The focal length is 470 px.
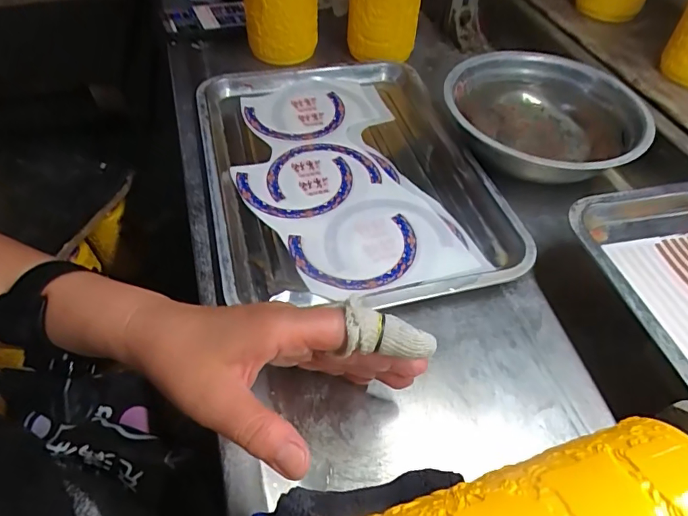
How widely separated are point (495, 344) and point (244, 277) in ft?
0.668

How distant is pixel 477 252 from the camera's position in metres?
0.411

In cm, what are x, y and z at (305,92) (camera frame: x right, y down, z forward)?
(-4.4, -18.8, 53.4)

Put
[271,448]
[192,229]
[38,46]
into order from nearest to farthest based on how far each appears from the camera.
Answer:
[271,448], [192,229], [38,46]

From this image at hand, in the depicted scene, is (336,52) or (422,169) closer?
(422,169)

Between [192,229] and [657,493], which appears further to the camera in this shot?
[192,229]

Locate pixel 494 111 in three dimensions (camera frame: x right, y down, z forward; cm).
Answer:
(16.7, -16.2, 52.2)

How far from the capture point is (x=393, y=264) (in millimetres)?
400

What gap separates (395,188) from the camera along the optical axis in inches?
18.40

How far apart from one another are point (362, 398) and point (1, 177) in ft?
2.271

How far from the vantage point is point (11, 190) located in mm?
695

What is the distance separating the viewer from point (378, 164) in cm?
47.9

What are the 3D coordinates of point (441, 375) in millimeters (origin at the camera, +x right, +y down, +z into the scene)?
(70, 85, 341)

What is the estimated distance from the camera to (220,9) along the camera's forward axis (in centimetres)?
61.7

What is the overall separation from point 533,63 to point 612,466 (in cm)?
43.1

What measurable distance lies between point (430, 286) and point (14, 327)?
0.281 metres

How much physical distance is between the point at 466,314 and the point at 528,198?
0.534 feet

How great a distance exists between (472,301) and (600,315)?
0.124 m

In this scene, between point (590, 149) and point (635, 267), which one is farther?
point (590, 149)

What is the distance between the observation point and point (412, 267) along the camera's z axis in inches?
15.71

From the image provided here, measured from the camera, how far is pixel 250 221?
426mm

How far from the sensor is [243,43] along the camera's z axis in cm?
58.7

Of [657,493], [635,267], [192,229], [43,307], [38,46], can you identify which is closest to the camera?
[657,493]
